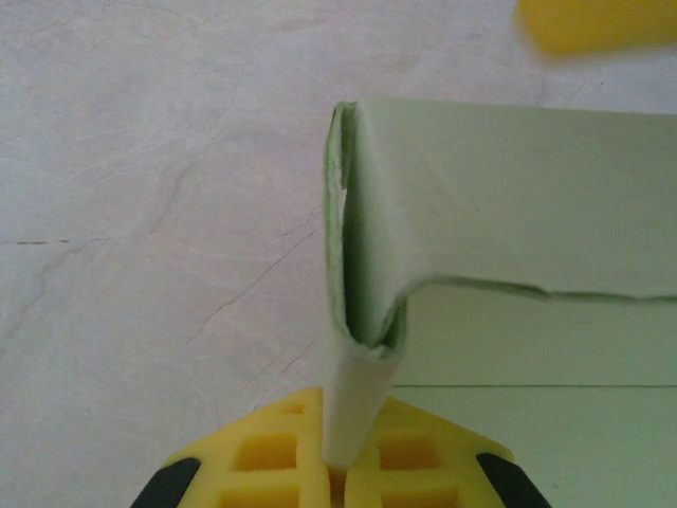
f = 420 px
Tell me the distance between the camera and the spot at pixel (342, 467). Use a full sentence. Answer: The spot at pixel (342, 467) appears at a camera distance of 0.064 meters.
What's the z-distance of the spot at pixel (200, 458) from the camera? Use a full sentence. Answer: The camera is separated from the spot at pixel (200, 458) by 0.063 meters.
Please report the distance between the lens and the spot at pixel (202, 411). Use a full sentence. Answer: The distance from the camera to the spot at pixel (202, 411) comes out to 0.127 meters.
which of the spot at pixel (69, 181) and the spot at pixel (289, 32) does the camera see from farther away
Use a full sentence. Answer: In this photo, of the spot at pixel (69, 181) and the spot at pixel (289, 32), the more distant one is the spot at pixel (289, 32).
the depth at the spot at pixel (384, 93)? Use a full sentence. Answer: The spot at pixel (384, 93) is at a depth of 0.227 meters.
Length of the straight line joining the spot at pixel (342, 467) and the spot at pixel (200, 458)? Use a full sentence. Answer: The segment joining the spot at pixel (342, 467) and the spot at pixel (200, 458) has a length of 0.022 meters.
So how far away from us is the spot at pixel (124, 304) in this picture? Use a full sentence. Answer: From where the picture was taken, the spot at pixel (124, 304) is about 0.144 meters away.
